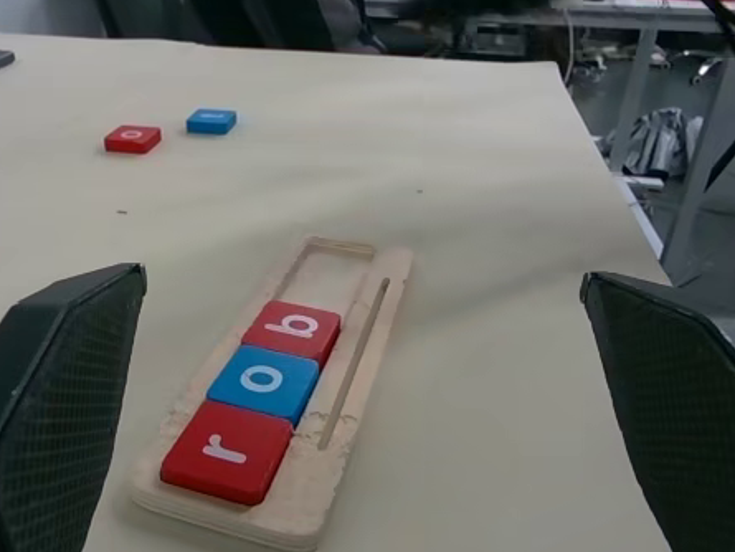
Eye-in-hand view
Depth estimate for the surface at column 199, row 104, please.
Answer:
58.6 cm
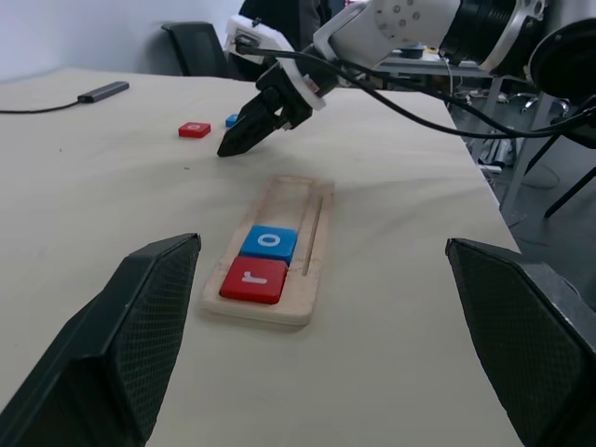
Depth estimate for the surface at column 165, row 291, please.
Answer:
7.7 cm
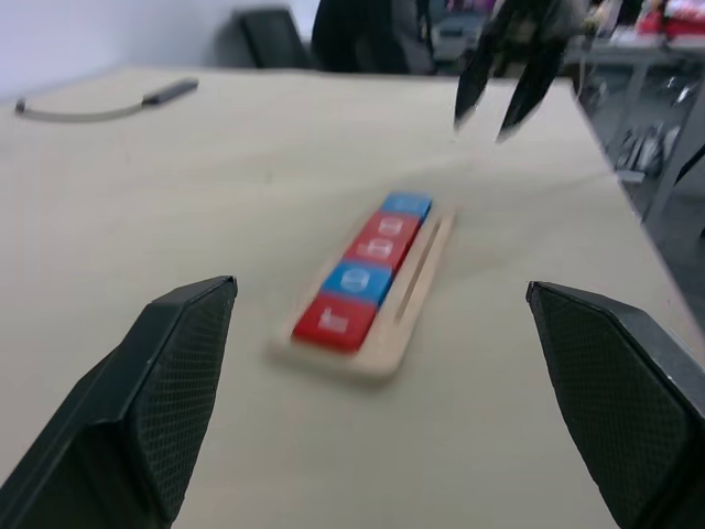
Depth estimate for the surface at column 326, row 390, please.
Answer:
20.5 cm
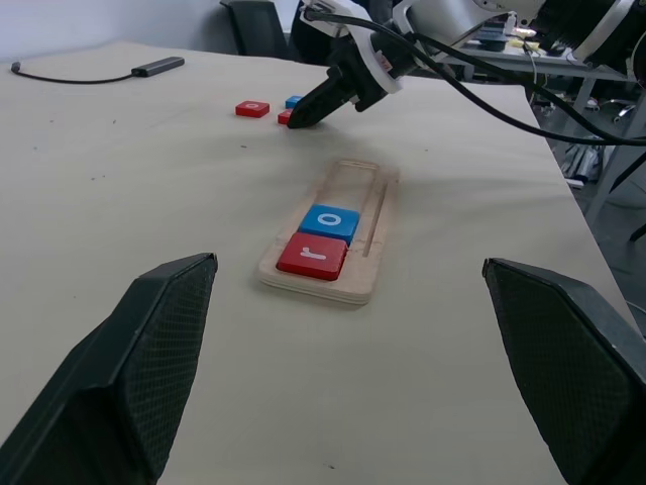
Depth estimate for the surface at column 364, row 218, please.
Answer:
29.5 cm
